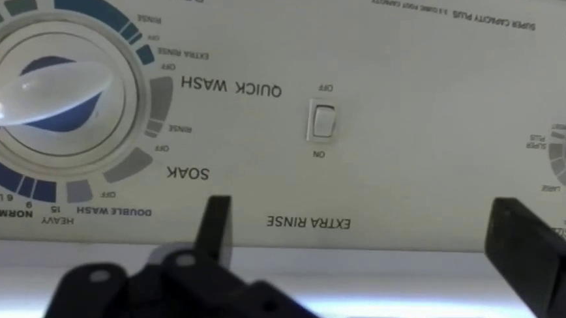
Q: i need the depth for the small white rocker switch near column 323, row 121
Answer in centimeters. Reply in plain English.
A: Along the camera's viewing axis, the small white rocker switch near column 323, row 121 is 23.6 centimeters out.
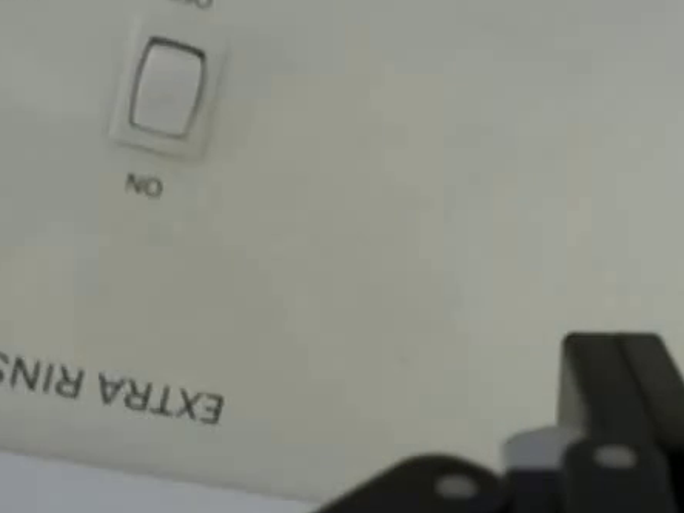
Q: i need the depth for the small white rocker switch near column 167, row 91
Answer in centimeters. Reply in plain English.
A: Along the camera's viewing axis, the small white rocker switch near column 167, row 91 is 19.0 centimeters out.
